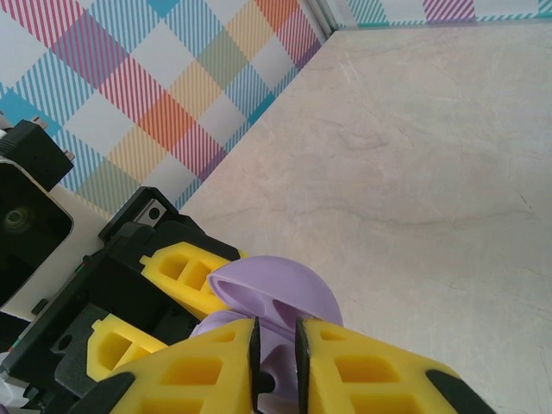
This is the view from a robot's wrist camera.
> Report the depth difference of the surface at (244, 82) with respect to the surface at (458, 23).
A: 0.085m B: 0.130m C: 0.198m D: 0.056m
C
> how far away is the surface at (363, 252) from the camera in this shot
A: 0.410m B: 0.770m C: 1.448m D: 0.218m
A
> Which is closer to where the photo was taken from, the surface at (376, 116) or the surface at (233, 371)?
A: the surface at (233, 371) B: the surface at (376, 116)
A
> camera distance: the surface at (456, 84) less than the surface at (266, 337)?
A: No B: Yes
A
> Estimate the distance that separates the surface at (376, 116) and the surface at (266, 337).
A: 0.131m B: 0.946m C: 0.490m D: 0.254m
C
